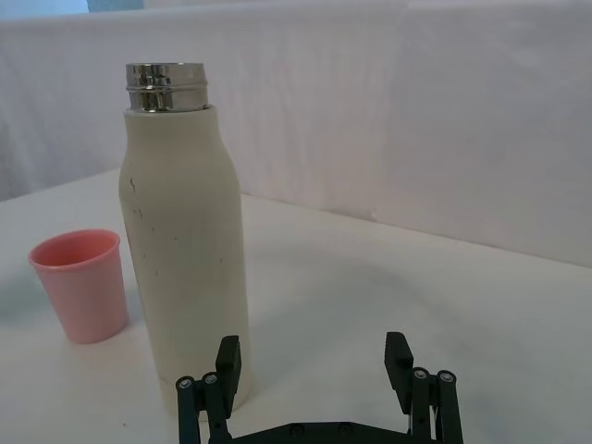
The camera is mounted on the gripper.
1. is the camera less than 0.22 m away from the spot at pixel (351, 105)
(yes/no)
no
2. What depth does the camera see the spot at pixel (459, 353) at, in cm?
30.4 cm
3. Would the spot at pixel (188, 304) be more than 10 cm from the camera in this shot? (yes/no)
yes
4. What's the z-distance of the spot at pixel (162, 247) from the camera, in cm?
18.9 cm
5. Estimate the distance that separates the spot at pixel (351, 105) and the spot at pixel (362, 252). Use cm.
19.7 cm
